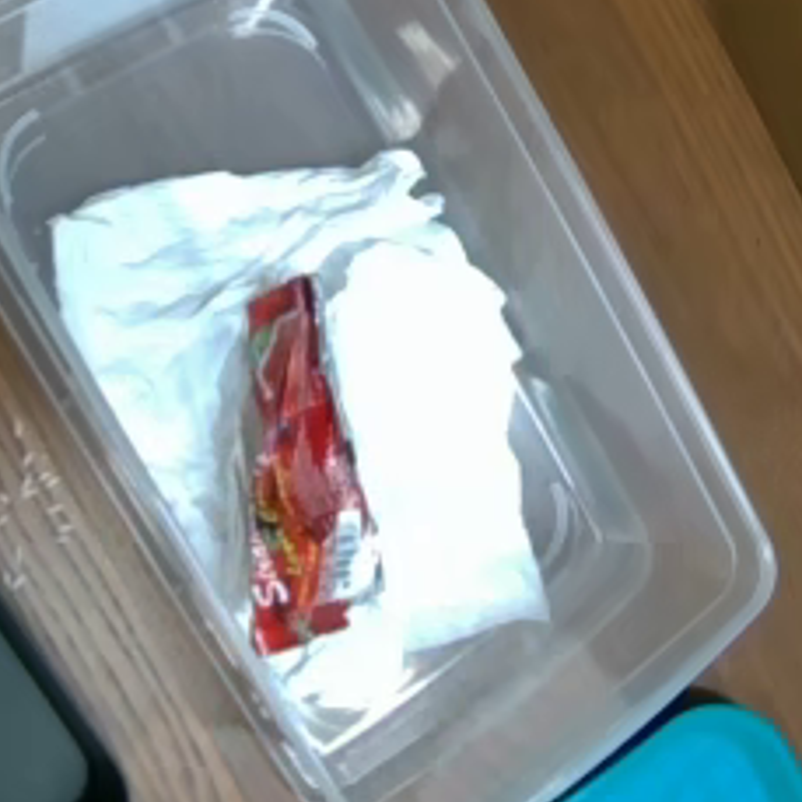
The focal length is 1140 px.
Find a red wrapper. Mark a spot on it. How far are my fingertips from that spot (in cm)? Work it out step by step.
Where the fingertips would meet: pixel (319, 683), depth ≈ 9.5 cm
Red wrapper: pixel (313, 544), depth ≈ 41.0 cm
Forward = object depth − fingertip depth = 41.0 − 9.5 = 31.5 cm
Right of the fingertips ≈ -0.5 cm
Down from the fingertips ≈ 6.1 cm
Distance = √(forward² + right² + down²) = √(31.5² + (-0.5)² + 6.1²) = 32.1 cm
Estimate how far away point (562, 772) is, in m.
0.393
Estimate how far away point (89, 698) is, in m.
0.435
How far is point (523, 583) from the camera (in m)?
0.475
